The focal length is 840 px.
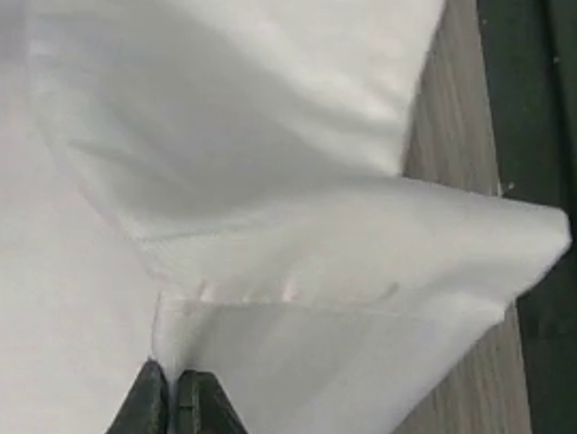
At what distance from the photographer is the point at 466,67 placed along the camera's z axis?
1.248 feet

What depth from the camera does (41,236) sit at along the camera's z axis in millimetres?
416

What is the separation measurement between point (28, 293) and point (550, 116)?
0.261 m

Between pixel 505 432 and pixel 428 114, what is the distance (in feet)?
0.484

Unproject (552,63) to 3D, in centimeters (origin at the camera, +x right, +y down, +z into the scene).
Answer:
(11.0, -6.4, 37.3)

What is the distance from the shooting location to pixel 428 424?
393 mm

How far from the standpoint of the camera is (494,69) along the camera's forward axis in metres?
0.378

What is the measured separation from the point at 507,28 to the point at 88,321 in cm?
23.7

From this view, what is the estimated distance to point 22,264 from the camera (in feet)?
1.373

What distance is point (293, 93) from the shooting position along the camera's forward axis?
0.351 m

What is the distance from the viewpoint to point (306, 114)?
1.146 ft

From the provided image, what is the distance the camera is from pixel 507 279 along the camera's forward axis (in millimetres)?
208

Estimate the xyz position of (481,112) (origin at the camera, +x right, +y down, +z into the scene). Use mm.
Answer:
(83, -45, 380)

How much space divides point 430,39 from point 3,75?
8.19 inches

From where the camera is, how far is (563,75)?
372 mm

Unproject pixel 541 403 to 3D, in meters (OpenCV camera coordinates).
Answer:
(0.112, 0.083, 0.382)

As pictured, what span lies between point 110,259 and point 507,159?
19.1 centimetres
